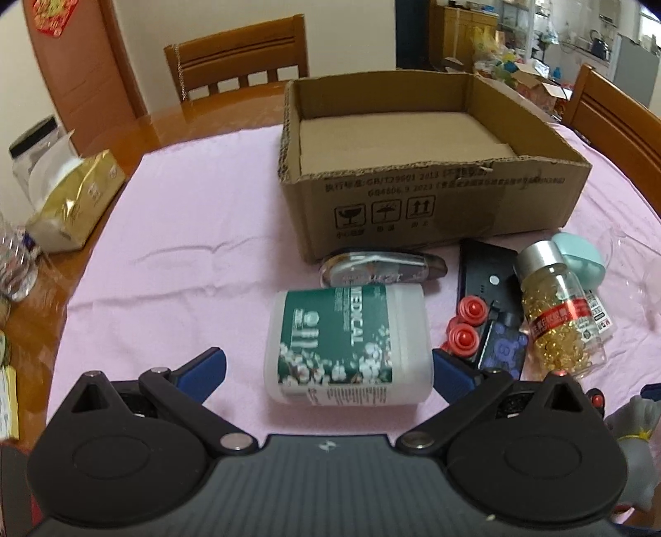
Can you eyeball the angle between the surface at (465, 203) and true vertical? 0 degrees
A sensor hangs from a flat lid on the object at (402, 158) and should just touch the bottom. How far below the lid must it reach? 6.2 centimetres
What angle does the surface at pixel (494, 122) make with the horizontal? 88 degrees
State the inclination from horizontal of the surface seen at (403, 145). 4 degrees
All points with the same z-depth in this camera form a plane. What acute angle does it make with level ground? 39 degrees
